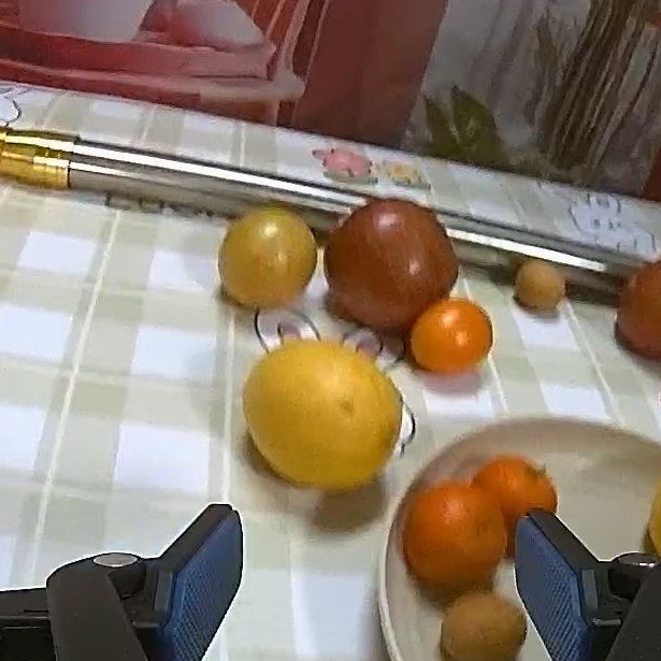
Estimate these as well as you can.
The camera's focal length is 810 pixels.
Someone mistakenly called the bigger of these two the smaller one. Which did they call smaller, the small brown fruit seen at (482, 630) or the yellow citrus? The yellow citrus.
Knock the small brown fruit seen at (482, 630) into the yellow-green fruit seen at (268, 258): which way does the yellow-green fruit seen at (268, 258) go on camera, left or right? Left.
Rebuilding this photo as paper cutout layers, should the yellow citrus be placed in front of the tiny brown fruit seen at (541, 286)? Yes.
Slicing the image top to bottom at a point between the yellow citrus and the tiny brown fruit seen at (541, 286), would the tiny brown fruit seen at (541, 286) be in the right or left half? Right.
Which would less easily pass through a narrow gap, the small brown fruit seen at (482, 630) or the yellow citrus? The yellow citrus.
Suppose I flip the picture like a mirror. Where does the yellow citrus land relative to the small brown fruit seen at (482, 630): right or left? Right.
